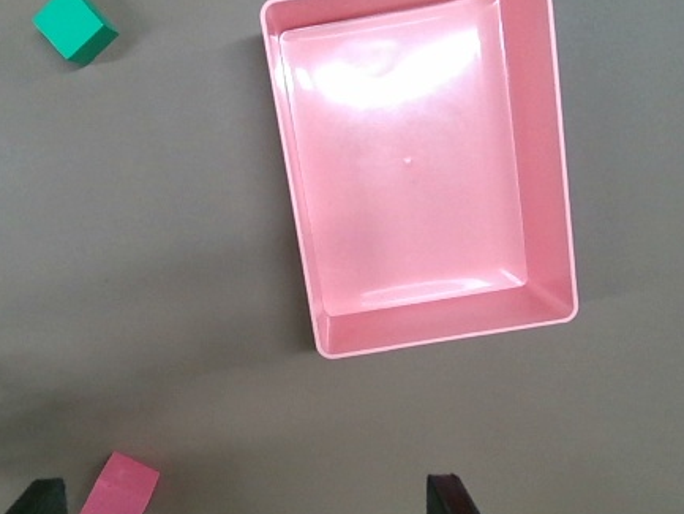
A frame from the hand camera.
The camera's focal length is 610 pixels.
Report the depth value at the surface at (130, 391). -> 67.0 centimetres
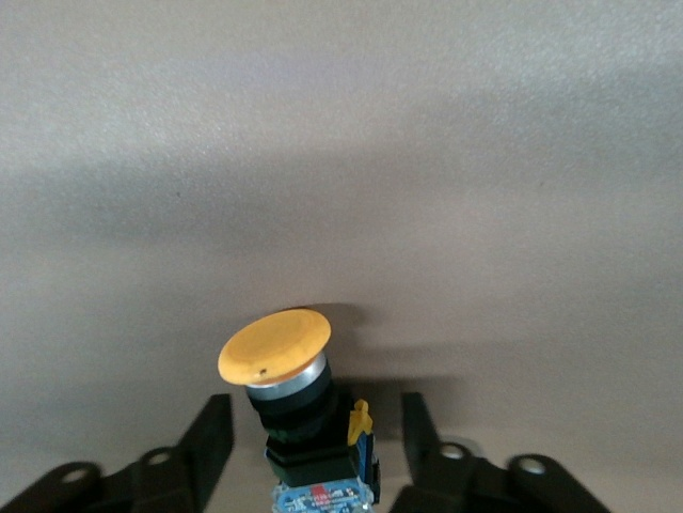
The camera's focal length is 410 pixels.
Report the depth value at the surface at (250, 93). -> 13.0 centimetres
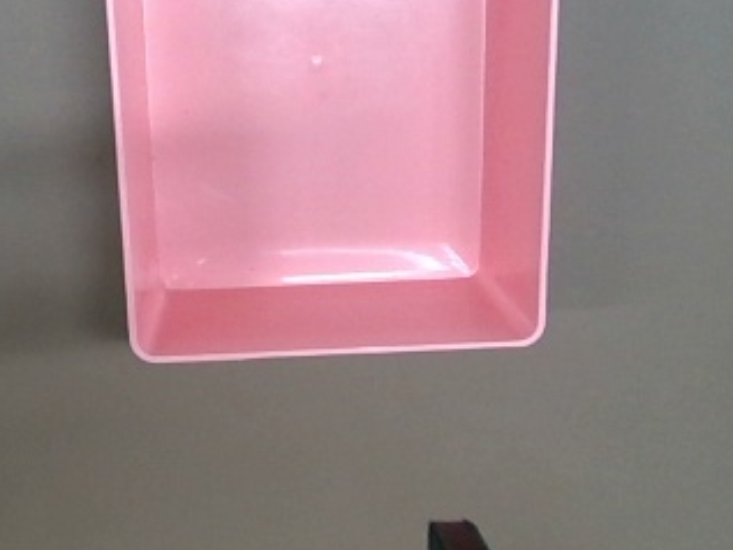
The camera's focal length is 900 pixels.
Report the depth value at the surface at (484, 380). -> 66.0 centimetres
